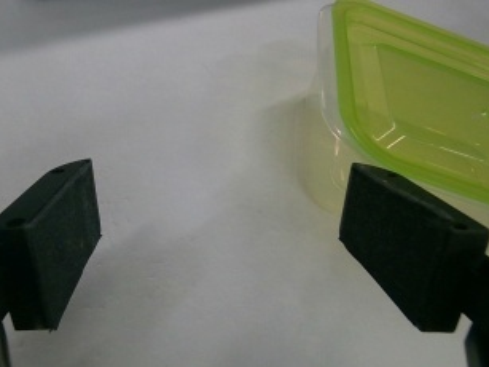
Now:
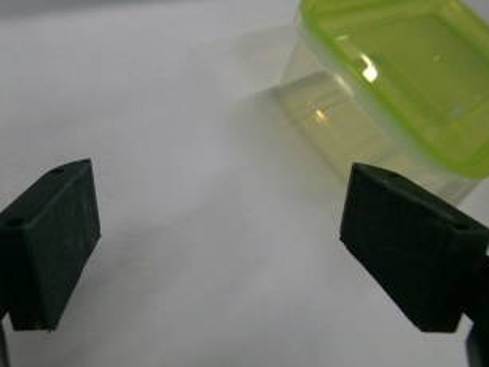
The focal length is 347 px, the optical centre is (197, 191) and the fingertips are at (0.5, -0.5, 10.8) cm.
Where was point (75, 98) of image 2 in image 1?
[90, 120]
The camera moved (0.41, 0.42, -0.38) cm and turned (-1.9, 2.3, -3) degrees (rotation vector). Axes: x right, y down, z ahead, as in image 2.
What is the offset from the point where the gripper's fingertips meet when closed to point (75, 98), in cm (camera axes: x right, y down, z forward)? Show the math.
Match in image 1: (90, 120)
Lens distortion: small
Corrected for the turn = (90, 120) rotated by (1.9, -2.3, 3) degrees = (78, 101)
Disparity in x = 78 − 75 = 3 px, too small to triangulate
Estimated depth ≈ 15.5 cm
Right of the camera = (x − centre x) × depth ÷ focal length = (75 − 197) × 15.5 ÷ 347 = -5.4 cm
Down from the camera = (y − centre y) × depth ÷ focal length = (98 − 191) × 15.5 ÷ 347 = -4.2 cm
From the fingertips = (right, down, depth) − fingertips = (-5.4, -4.2, 15.5) − (0.5, -0.5, 10.8) = (-5.9, -3.7, 4.7) cm
Would closing now pinch that exact spot? no
